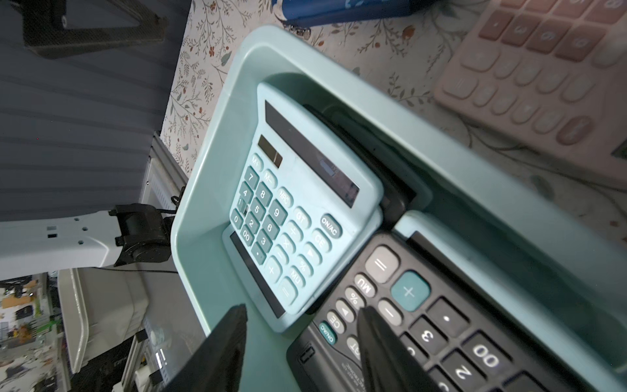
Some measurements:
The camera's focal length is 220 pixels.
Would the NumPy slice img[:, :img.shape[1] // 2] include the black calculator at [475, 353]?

no

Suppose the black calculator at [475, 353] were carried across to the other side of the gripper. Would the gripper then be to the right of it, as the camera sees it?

yes

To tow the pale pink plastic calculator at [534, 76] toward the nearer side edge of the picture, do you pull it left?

no

